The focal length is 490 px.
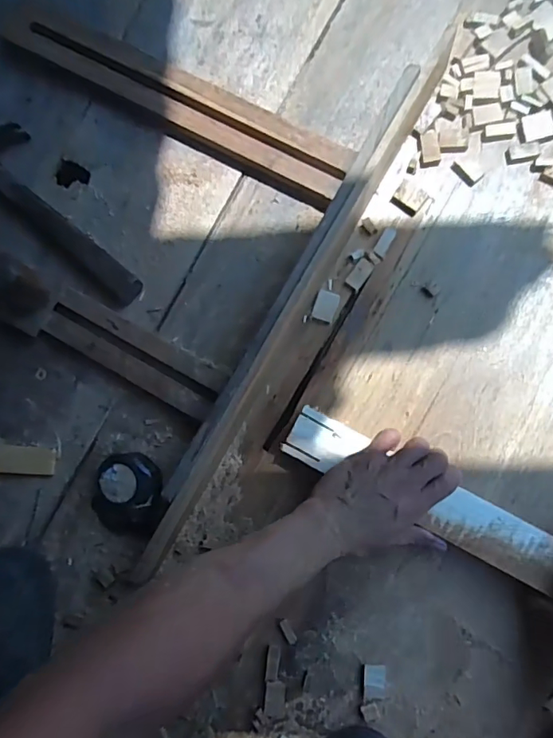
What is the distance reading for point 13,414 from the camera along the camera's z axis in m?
0.573

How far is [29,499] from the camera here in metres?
0.551

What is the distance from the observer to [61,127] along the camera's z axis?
628 millimetres

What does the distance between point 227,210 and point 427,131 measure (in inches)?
9.27

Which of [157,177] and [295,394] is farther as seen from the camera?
[157,177]

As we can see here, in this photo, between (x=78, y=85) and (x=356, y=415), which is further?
(x=78, y=85)

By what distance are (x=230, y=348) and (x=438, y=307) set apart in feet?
0.748

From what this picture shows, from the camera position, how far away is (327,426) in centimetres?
48.4

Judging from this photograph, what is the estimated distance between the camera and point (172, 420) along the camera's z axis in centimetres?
53.8

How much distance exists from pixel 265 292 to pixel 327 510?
0.253m

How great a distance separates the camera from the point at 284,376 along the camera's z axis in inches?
20.88

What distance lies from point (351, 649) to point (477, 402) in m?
0.286

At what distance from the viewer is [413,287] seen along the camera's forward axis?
52.8 centimetres

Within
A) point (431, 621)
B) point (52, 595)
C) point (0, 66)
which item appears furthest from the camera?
point (0, 66)

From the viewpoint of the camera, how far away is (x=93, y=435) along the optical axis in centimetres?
55.2

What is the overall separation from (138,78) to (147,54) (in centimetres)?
3.4

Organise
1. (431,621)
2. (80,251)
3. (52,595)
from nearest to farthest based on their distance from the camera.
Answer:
1. (431,621)
2. (52,595)
3. (80,251)

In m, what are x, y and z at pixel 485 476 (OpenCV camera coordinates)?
(0.215, 0.111, 0.480)

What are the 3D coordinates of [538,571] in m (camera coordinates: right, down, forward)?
(0.245, 0.190, 0.425)

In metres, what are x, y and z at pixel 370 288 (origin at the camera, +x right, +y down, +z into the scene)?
(0.103, -0.084, 0.533)

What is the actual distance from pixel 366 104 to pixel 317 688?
633 millimetres

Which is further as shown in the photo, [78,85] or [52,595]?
[78,85]

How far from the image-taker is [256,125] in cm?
57.2
